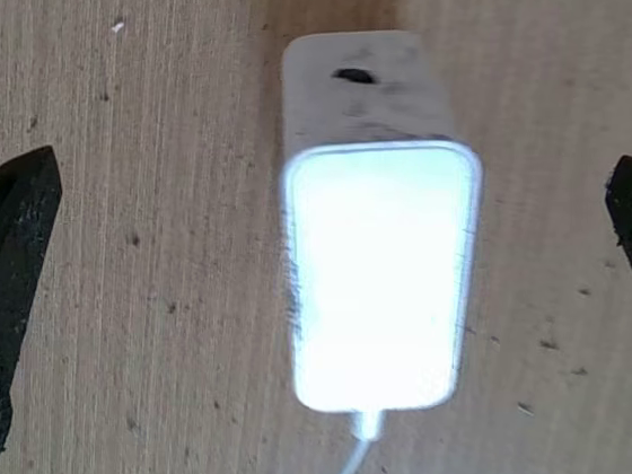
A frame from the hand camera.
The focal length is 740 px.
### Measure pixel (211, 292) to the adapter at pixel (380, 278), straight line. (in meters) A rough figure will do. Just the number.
0.08

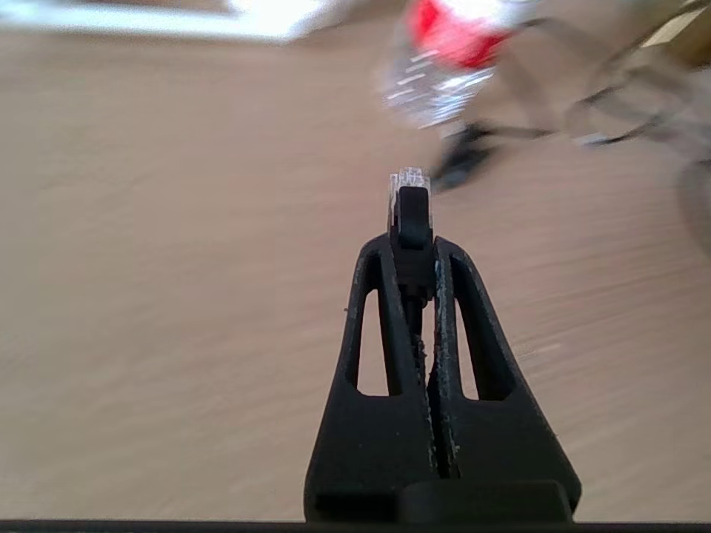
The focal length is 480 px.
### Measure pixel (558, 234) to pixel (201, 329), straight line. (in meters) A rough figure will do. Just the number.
0.26

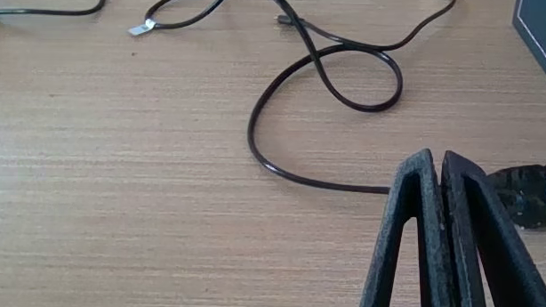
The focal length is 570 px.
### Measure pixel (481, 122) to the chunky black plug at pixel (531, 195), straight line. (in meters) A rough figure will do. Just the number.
0.07

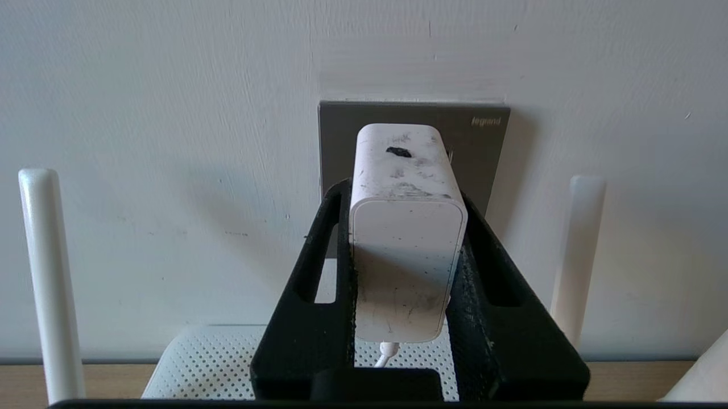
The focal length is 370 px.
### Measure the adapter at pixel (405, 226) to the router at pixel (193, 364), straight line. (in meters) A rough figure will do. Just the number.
0.19

